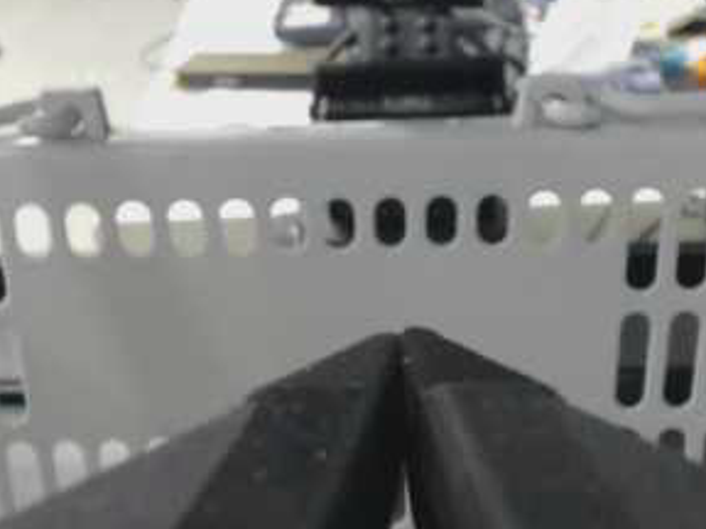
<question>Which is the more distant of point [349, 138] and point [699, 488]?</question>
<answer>point [349, 138]</answer>
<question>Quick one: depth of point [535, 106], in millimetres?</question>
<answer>454 millimetres</answer>
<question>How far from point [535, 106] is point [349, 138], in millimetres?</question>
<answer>54 millimetres</answer>
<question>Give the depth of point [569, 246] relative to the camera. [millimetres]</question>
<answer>462 millimetres</answer>
